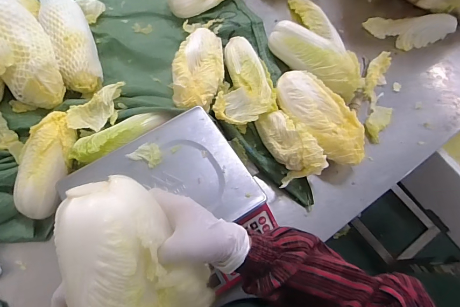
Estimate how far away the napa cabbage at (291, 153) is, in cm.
59.9
